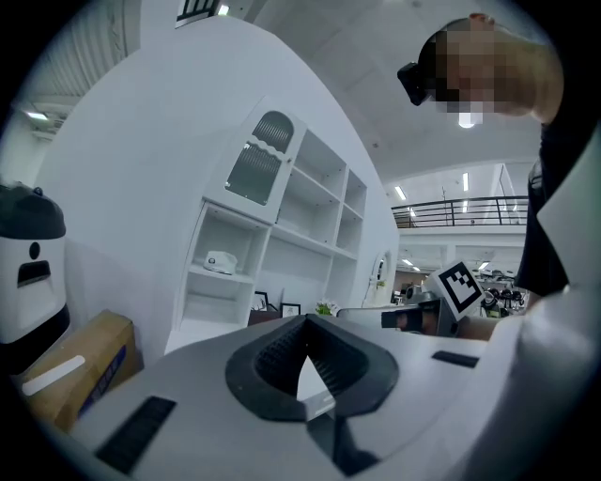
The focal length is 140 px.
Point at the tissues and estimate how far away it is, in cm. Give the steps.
Position in the image: (219, 261)
Endpoints: (204, 258), (236, 265)
Span in the image = sqrt((236 - 204)^2 + (265 - 258)^2) = 33 px
Physical span: about 12.3 cm
Depth = focal length * physical span / span in the image = 140 * 12.3 / 33 = 52.2 cm
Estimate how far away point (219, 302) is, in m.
0.664
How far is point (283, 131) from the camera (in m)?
0.618
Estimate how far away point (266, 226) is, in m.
0.593
